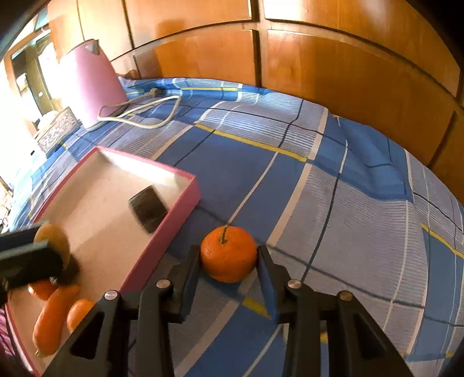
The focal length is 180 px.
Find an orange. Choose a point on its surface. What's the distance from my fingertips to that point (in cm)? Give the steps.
Where the fingertips would meet: at (229, 251), depth: about 12.9 cm
Orange: at (228, 250), depth: about 10.3 cm
Forward = object depth - fingertip depth = 10.3 - 12.9 = -2.6 cm
Right of the fingertips: about -0.1 cm
Down from the fingertips: about -0.8 cm
Distance = sqrt(forward^2 + right^2 + down^2) = sqrt((-2.6)^2 + (-0.1)^2 + (-0.8)^2) = 2.7 cm
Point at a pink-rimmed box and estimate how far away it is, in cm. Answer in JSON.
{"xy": [116, 254], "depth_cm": 13.4}
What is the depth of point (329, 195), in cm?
15.6
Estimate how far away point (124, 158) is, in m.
0.181
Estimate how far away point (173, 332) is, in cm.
9.8
